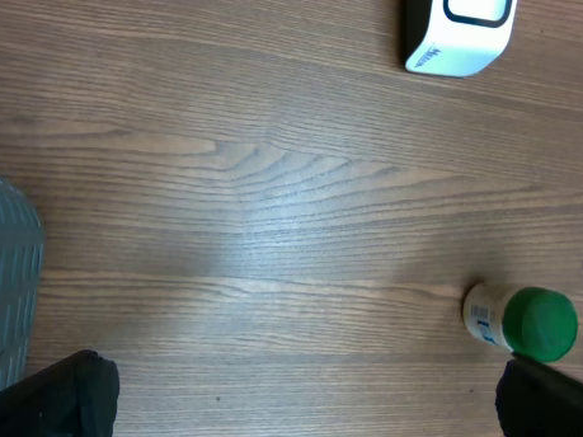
Q1. Is the breadth of the green-lidded jar near (520, 318) smaller than 0.031 m?
A1. No

Q2. Next: overall length of the green-lidded jar near (520, 318).
A2. ~0.114 m

